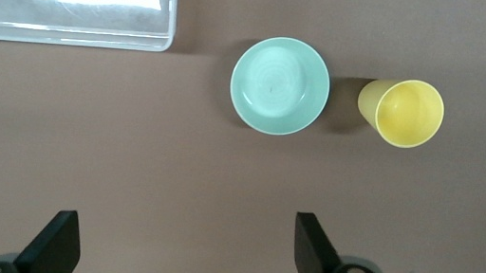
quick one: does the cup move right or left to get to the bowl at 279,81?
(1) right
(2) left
2
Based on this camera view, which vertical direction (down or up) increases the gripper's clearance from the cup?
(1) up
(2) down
2
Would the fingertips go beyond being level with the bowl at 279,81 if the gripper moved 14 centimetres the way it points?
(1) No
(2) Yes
1
